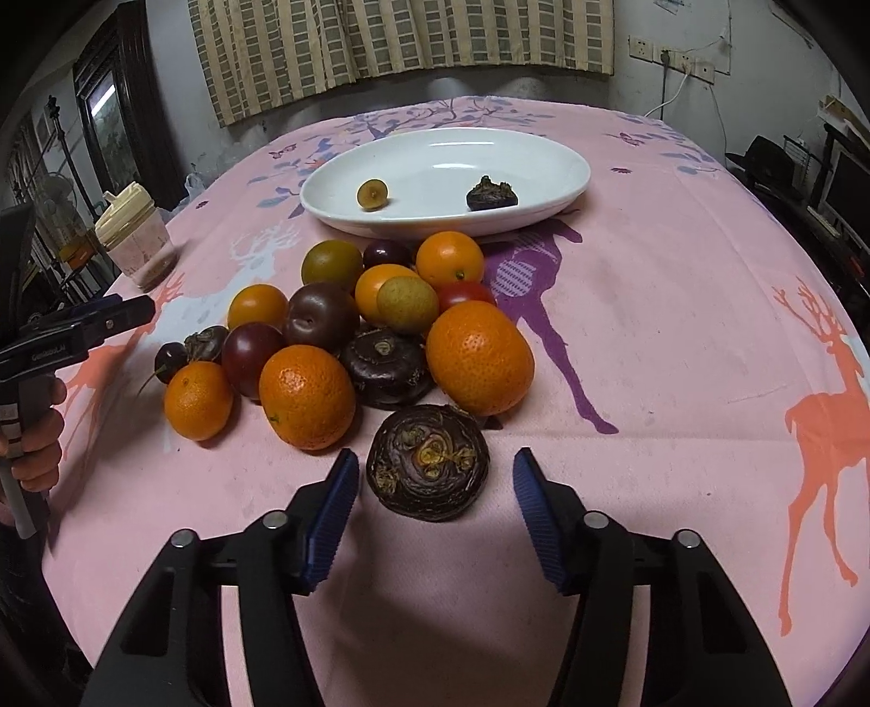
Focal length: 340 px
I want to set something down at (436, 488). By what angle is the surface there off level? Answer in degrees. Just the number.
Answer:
30
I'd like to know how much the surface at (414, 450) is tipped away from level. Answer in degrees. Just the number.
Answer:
8
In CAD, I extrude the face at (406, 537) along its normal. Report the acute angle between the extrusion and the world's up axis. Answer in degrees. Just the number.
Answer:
0
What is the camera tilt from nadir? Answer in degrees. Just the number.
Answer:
41
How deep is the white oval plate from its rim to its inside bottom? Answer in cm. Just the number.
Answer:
3.0
